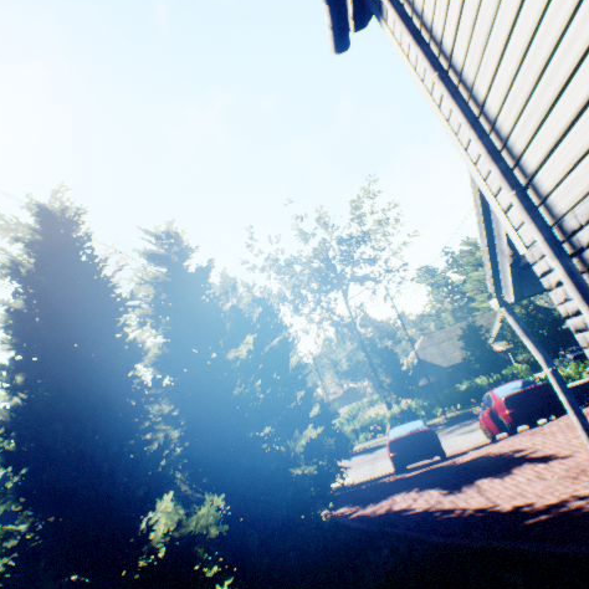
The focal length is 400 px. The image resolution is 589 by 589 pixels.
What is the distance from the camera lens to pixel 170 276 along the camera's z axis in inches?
488

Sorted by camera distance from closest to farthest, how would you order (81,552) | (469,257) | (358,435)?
(81,552)
(358,435)
(469,257)

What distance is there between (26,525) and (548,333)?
26005mm

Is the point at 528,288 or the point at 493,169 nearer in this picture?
the point at 493,169

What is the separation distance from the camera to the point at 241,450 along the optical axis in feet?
39.2

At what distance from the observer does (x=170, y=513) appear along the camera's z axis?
27.3 ft

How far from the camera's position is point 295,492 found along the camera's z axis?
11085 mm

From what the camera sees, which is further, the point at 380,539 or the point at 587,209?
the point at 380,539

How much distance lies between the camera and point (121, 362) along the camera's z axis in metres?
7.05

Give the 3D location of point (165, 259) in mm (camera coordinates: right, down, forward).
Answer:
(-4415, -1241, 13197)

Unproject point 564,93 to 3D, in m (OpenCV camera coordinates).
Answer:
(1.44, -1.08, 2.14)

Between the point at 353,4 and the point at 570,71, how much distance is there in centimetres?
314

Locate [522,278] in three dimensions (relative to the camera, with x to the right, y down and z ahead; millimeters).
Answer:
(2359, -184, 4310)

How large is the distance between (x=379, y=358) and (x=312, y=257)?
11.1 metres

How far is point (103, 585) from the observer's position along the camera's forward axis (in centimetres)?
625

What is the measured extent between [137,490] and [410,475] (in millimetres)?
10328

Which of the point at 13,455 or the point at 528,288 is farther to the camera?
the point at 13,455

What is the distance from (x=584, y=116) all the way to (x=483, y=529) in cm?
721

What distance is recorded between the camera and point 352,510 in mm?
11492

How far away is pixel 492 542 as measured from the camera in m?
6.57

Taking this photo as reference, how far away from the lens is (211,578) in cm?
655

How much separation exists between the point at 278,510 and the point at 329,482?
282 inches

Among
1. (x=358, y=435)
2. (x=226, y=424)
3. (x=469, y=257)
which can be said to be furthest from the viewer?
(x=469, y=257)
